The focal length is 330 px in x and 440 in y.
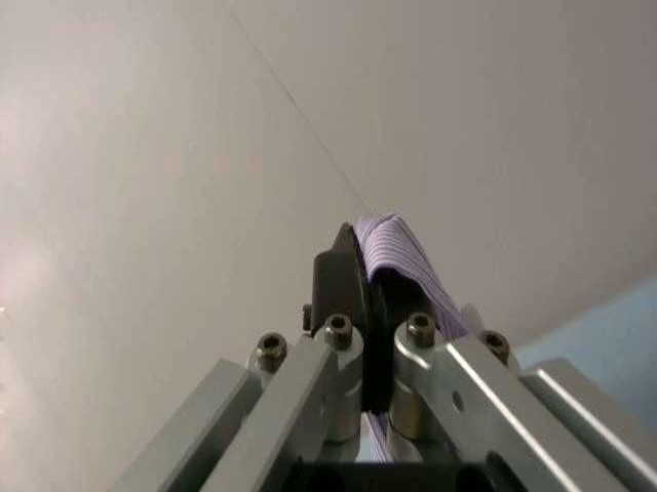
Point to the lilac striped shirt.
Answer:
(406, 256)

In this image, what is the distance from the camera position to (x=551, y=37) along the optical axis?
43.5cm

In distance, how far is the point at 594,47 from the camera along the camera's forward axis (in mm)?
418

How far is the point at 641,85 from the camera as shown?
40.9 centimetres
